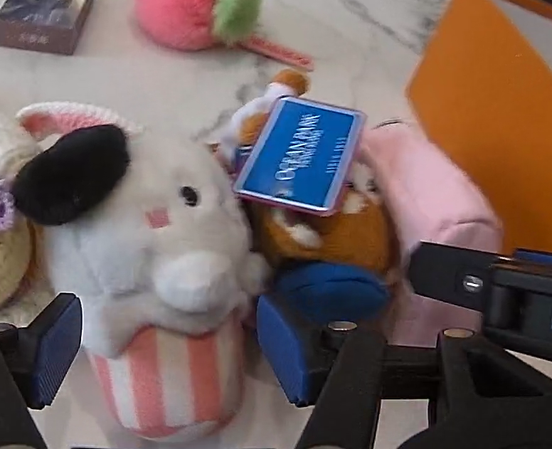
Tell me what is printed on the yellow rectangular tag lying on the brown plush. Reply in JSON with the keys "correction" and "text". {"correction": "The tag is blue, not yellow", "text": "OCEAN PARK"}
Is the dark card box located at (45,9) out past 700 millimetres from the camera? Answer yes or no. No
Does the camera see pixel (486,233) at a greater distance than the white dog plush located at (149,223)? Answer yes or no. Yes
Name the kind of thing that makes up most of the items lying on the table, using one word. Plushies
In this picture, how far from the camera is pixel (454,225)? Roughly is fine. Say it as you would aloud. One hundred eighty-nine millimetres
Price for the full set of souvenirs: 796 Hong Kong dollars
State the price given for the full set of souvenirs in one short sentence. The full set of souvenirs costs 796 Hong Kong dollars.
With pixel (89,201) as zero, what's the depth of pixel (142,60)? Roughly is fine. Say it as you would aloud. One hundred ninety-one millimetres
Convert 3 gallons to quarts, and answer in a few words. 12 quarts
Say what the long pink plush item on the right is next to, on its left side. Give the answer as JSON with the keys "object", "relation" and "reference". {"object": "long pink plush item", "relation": "next to", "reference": "brown plush toy"}
